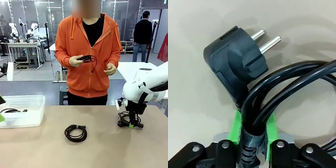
How do the round two-pin plug @ column 235, row 58 and point column 320, row 112 compare, which is closer to the camera? Reply in plain English. Answer: The round two-pin plug @ column 235, row 58 is closer.
Depth estimate for point column 208, row 42, please. No need to be exact. Reply in plain English. Answer: It's 13 cm away.
Depth-wise, which is further back, point column 284, row 5 or point column 310, row 133? Reply in plain English. Answer: Point column 310, row 133, by depth.
the depth at point column 197, row 143? No need to be exact. Reply in plain English. Answer: That's 10 cm.
Let me know the depth of point column 202, row 122. No need to be exact. Reply in plain English. Answer: Depth: 16 cm.
the camera and point column 257, row 162 more than 6 cm apart? Answer: Yes.
